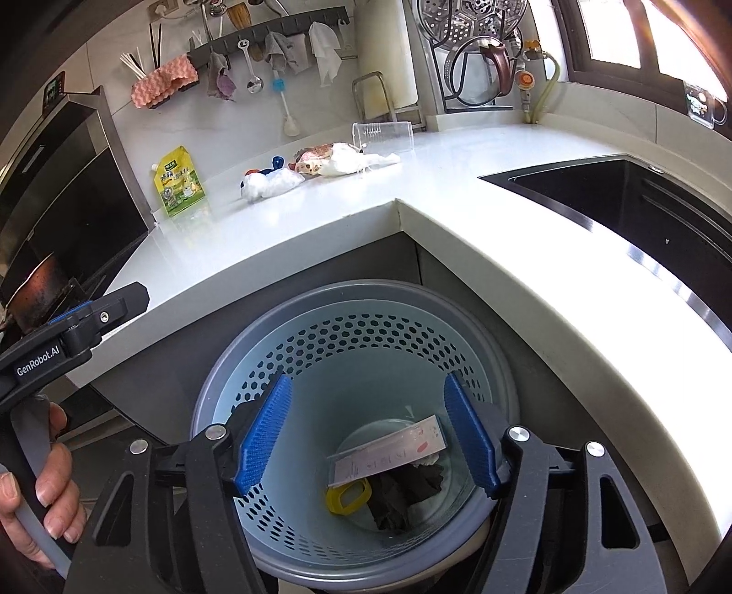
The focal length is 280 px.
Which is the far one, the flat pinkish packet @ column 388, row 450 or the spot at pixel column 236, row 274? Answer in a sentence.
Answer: The flat pinkish packet @ column 388, row 450 is deeper.
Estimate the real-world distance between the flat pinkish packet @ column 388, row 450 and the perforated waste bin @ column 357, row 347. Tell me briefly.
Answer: roughly 154 millimetres
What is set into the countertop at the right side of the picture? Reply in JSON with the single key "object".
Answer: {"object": "black sink"}
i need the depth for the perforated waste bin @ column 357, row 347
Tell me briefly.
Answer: Close to 333 millimetres.
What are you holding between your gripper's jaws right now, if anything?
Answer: Nothing
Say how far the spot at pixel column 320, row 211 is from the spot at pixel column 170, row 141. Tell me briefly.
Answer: roughly 662 millimetres
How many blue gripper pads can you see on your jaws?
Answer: Two
